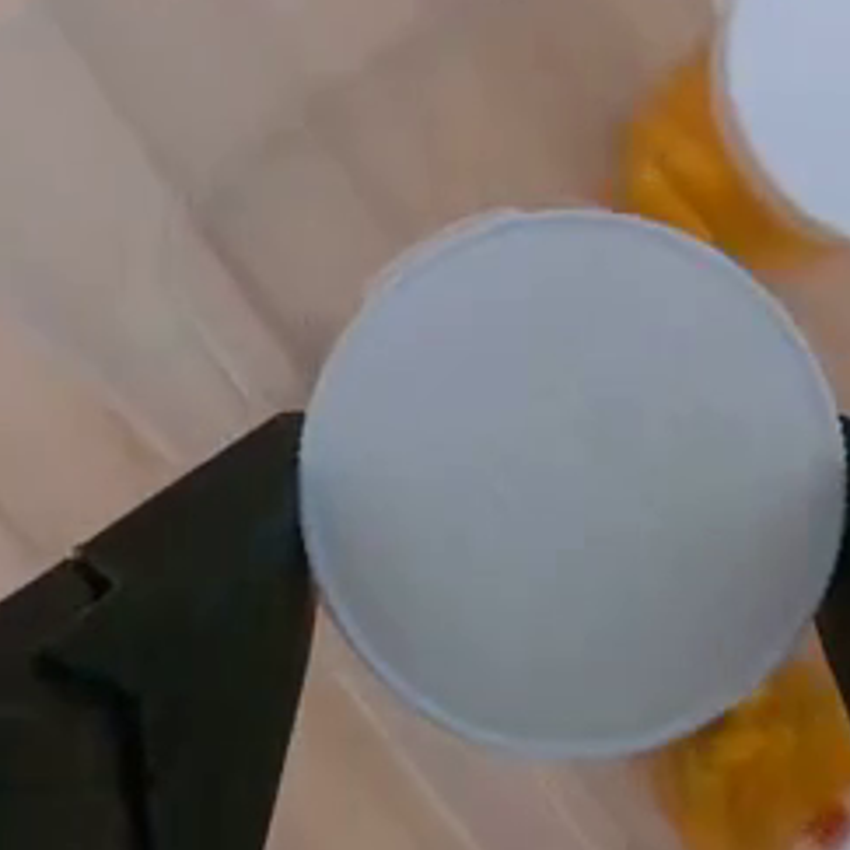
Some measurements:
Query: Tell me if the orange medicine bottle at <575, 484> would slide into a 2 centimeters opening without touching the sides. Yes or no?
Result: no
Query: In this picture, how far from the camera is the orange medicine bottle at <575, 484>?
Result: Approximately 3.6 inches.
